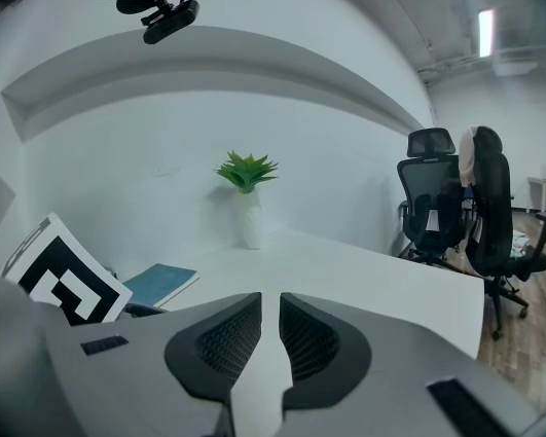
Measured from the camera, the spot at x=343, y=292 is 23.6 centimeters away.
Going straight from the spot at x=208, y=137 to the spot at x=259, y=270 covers 44.9 centimeters.
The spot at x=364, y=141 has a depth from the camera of 86.5 centimeters.
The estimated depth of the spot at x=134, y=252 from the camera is 39.0 centimeters.
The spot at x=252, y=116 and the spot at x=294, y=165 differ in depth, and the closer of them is the spot at x=252, y=116.
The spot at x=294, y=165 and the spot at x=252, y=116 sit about 25.7 centimeters from each other.
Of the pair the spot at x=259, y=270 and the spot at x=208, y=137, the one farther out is the spot at x=208, y=137.
